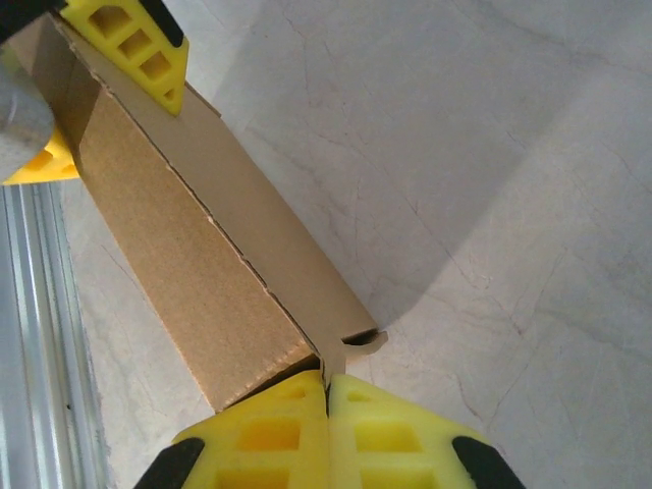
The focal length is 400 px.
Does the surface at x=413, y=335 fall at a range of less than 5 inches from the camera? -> No.
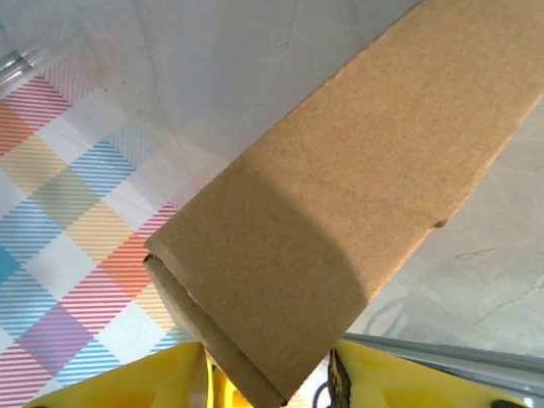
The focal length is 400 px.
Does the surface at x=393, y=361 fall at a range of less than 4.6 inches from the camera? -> Yes.
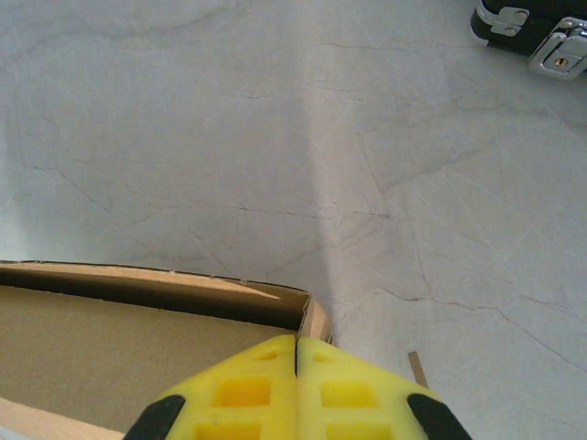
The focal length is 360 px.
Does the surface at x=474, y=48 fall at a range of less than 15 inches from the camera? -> Yes.
